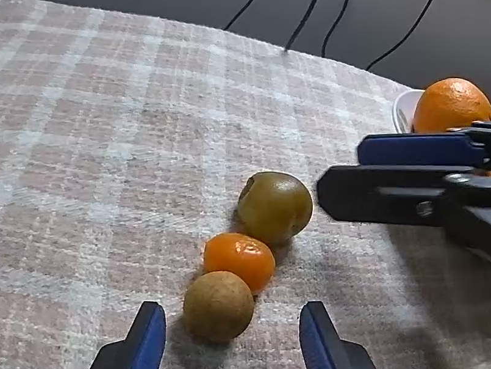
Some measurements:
The small tan round fruit seen at (218, 303) — depth? Answer: 12.3 cm
Tell me how wide the small tan round fruit seen at (218, 303) is. Answer: 2.5 cm
